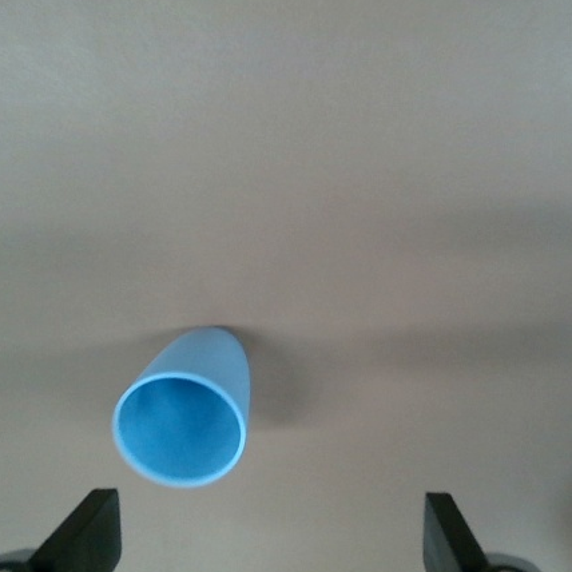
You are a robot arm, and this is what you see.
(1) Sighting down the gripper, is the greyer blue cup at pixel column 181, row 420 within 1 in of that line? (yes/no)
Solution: No
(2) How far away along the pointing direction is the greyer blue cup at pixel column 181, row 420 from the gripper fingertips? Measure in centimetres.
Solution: 20.0
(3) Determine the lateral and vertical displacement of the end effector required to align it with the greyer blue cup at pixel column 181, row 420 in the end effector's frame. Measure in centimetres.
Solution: 7.9 to the left / 3.7 down
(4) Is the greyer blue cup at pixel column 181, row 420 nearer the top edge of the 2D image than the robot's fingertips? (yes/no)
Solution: Yes
